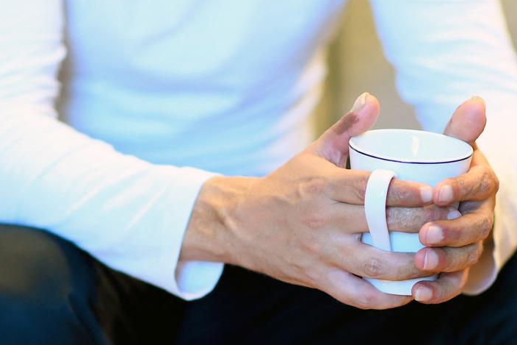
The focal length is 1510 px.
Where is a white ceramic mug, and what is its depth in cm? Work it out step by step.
Position in the image: (402, 165)
Endpoints: (380, 290), (413, 129)
Size in pixels = √((413 − 380)² + (290 − 129)²) = 164 px
True size ≈ 11.0 cm
Distance = focal length × true size / size in pixels = 1510 × 11.0 / 164 = 101.3 cm
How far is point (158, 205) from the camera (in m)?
1.111
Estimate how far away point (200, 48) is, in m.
1.242
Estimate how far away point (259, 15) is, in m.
1.246
